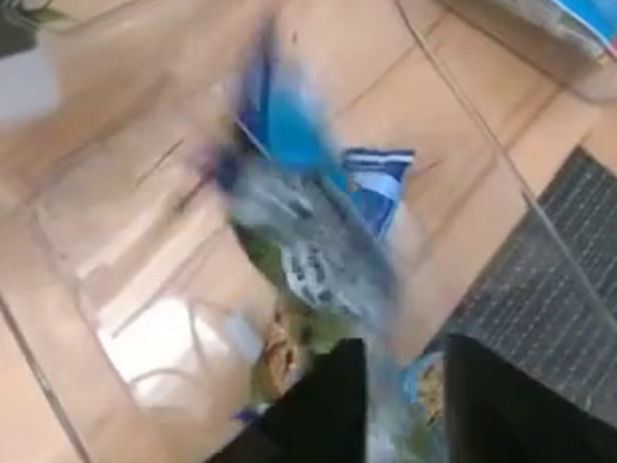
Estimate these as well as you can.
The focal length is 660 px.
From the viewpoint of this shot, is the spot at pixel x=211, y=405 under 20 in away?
Yes.
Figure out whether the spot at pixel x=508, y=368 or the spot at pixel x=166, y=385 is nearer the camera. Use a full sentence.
Comparing the spot at pixel x=166, y=385 with the spot at pixel x=508, y=368, the nearer to the camera is the spot at pixel x=508, y=368.
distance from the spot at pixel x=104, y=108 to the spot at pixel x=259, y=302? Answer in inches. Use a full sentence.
Going straight from the spot at pixel x=104, y=108 to the spot at pixel x=259, y=302 covers 4.5 in.
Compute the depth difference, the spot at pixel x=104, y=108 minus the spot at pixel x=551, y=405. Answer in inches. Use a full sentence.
In this image, the spot at pixel x=104, y=108 is behind the spot at pixel x=551, y=405 by roughly 9.1 in.
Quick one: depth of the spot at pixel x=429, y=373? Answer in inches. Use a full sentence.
The picture puts the spot at pixel x=429, y=373 at a depth of 11.5 in.
